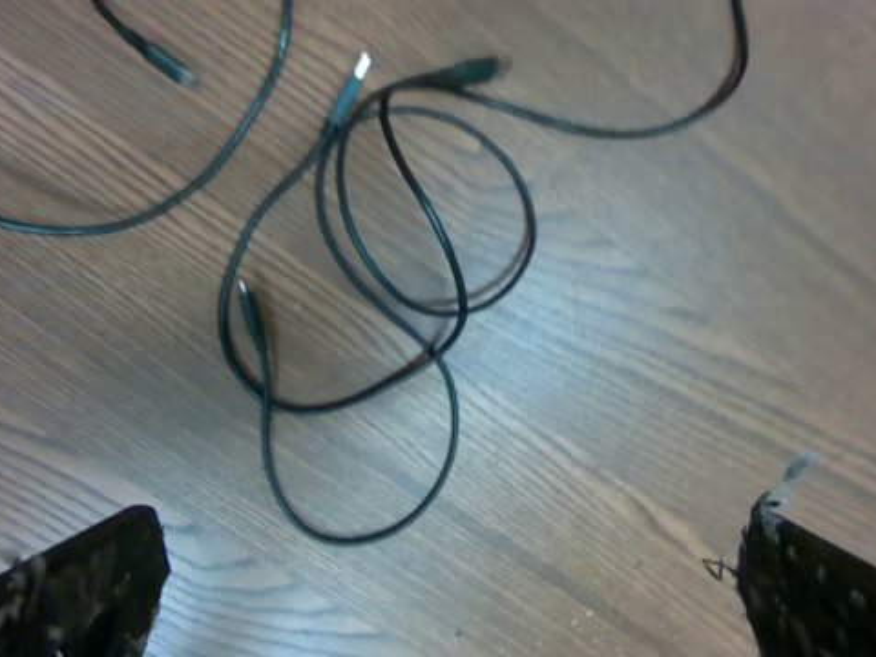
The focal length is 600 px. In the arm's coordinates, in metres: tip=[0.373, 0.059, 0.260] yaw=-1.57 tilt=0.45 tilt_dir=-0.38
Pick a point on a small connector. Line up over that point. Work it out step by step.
Small connector: at (351, 92)
Going straight down, the gripper lands at: (377, 367)
Error right in the picture ≈ -0.016 m
Error up in the picture ≈ 0.157 m
Picture right, in the arm's axes = (cos(yaw), sin(yaw)) = (cos(-1.57), sin(-1.57)) = (0.001, -1.000)
Picture up, in the arm's axes = (-sin(yaw), cos(yaw)) = (1.000, 0.001)
Move = error right × picture right + error up × picture up = -0.016 × (0.001, -1.000) + 0.157 × (1.000, 0.001) = (0.157, 0.016) m
Target = tip + move = (0.373, 0.059) + (0.157, 0.016) = (0.530, 0.075) m
Distance to move = √(0.157² + 0.016²) = 0.158 m
Already lined up (within 0.02 m)? 0.158 ≥ 0.02, so no
